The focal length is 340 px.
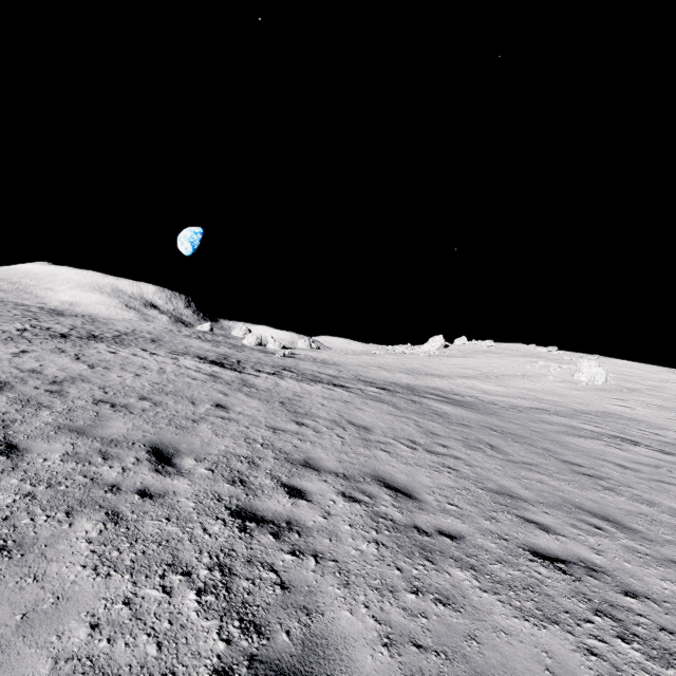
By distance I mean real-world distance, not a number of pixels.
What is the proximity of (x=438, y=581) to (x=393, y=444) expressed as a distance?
5.23 metres

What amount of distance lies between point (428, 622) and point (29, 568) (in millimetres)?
3509

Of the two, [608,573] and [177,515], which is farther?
[608,573]

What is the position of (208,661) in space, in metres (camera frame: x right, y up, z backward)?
(-0.91, -2.27, -2.37)

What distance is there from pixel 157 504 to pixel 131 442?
2.26 m

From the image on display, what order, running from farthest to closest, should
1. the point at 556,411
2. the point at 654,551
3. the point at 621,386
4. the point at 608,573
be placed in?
the point at 621,386 > the point at 556,411 > the point at 654,551 > the point at 608,573

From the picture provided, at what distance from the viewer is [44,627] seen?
93.7 inches

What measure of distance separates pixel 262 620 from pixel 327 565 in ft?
3.25

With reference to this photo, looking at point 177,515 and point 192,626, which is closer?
point 192,626

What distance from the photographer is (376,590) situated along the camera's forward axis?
339 cm

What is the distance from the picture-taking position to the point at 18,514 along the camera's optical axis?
3496 mm

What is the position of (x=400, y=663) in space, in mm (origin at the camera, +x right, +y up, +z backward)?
(490, -2542, -2637)

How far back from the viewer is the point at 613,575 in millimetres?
4508

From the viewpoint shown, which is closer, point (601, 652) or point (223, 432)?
point (601, 652)

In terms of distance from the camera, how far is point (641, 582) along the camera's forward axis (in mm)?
4453

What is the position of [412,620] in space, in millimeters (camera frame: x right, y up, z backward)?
(681, -2585, -3092)

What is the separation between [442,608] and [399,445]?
5675 millimetres

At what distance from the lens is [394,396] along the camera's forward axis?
1822cm

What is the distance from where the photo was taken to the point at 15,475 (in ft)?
13.8

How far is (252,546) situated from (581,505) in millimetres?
6818

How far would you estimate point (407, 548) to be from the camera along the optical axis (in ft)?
13.9

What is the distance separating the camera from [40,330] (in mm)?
20875

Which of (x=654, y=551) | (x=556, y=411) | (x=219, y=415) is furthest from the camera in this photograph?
(x=556, y=411)
